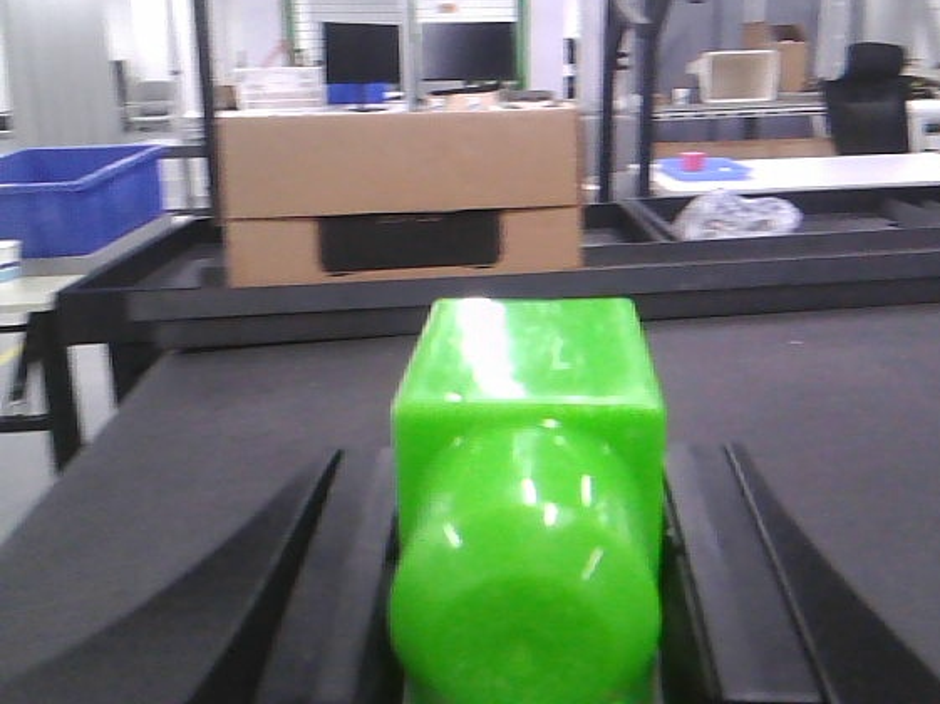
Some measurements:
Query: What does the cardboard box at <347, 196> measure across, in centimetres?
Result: 21.0
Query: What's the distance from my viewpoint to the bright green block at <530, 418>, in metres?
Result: 0.097
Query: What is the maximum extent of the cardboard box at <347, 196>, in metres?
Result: 0.444
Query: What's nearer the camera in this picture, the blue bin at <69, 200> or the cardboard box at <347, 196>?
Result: cardboard box
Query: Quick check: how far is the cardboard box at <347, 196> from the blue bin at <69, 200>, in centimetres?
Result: 79.7
